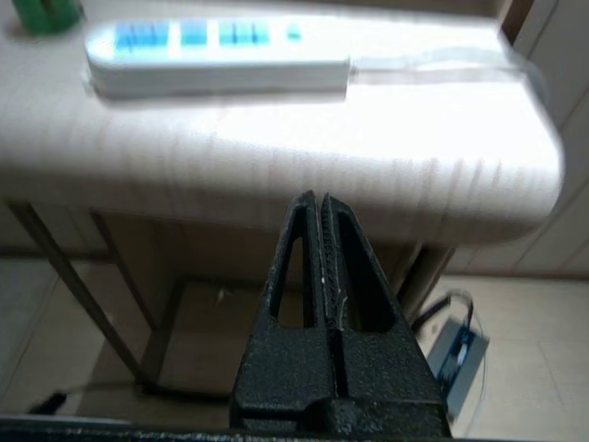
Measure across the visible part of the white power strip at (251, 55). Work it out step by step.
Actual size: about 16.4 cm
Edges: (88, 60), (347, 53)
Apparent size = sqrt((347 - 88)^2 + (60 - 53)^2) = 259 px
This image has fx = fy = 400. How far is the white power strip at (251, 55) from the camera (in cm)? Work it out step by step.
Distance = focal length * actual size / apparent size = 400 * 16.4 / 259 = 25.3 cm
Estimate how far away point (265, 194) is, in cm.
25.7
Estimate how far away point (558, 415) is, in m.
0.906
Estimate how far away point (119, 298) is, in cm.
94.9
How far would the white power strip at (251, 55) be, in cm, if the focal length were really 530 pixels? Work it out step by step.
Distance = focal length * actual size / apparent size = 530 * 16.4 / 259 = 33.6 cm
